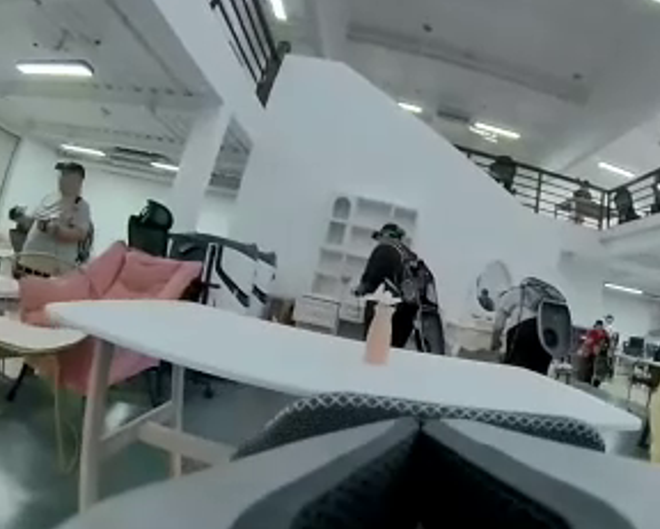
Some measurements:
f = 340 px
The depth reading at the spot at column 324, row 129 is 3.96 m.
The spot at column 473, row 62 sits 5.95 m from the camera.
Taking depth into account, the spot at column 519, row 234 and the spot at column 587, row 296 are 3.97 m apart.
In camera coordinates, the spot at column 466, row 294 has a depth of 3.58 m.
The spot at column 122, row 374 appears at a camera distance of 1.65 m.
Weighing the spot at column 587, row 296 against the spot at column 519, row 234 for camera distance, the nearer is the spot at column 519, row 234.
